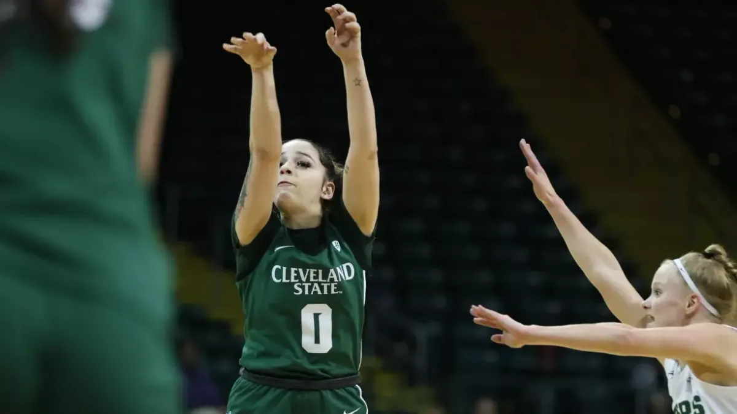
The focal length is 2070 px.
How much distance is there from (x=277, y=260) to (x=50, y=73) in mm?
4269

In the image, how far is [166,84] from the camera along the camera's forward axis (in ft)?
10.4

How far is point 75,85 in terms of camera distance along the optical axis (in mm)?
2854

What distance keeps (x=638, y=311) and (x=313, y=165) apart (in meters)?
1.46

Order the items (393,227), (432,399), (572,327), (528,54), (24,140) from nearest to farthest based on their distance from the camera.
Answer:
(24,140) < (572,327) < (432,399) < (393,227) < (528,54)

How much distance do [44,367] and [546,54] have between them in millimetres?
28154

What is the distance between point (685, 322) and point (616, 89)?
2277 cm

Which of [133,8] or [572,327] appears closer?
[133,8]

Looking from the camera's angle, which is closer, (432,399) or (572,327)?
(572,327)

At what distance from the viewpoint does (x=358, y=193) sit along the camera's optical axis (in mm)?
7148

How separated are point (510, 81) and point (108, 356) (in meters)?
27.2

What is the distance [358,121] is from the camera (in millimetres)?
7035

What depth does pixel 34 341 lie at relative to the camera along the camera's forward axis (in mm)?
2732

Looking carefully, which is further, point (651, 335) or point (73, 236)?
point (651, 335)

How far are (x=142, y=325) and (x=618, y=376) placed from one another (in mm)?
19344

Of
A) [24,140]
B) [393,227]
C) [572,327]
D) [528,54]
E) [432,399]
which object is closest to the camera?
[24,140]

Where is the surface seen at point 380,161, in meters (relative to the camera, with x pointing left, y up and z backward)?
(-0.15, 0.57, -25.77)

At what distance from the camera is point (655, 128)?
29.0m

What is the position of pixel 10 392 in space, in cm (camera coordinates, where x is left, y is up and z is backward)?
(47, -24, -272)

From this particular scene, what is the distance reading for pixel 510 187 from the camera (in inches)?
1020

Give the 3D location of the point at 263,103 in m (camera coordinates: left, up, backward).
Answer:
(0.33, 0.33, -6.61)

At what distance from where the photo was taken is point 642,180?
92.9 ft

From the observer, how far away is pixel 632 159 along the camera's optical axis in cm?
2842
